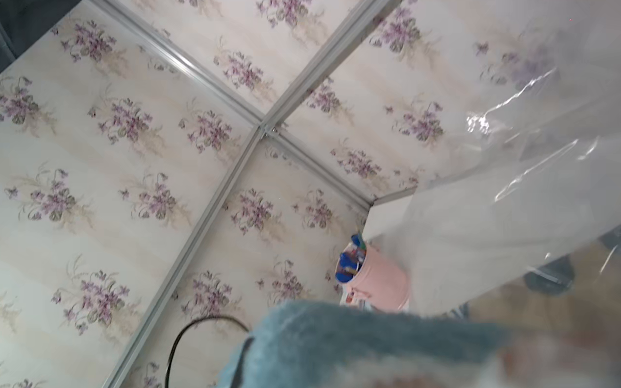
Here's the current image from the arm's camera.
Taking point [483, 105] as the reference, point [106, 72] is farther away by 11.2 cm.
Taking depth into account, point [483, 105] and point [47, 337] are 91.0 cm apart.
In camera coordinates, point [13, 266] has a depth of 57.9 cm.
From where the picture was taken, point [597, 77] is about 52.7 cm away.
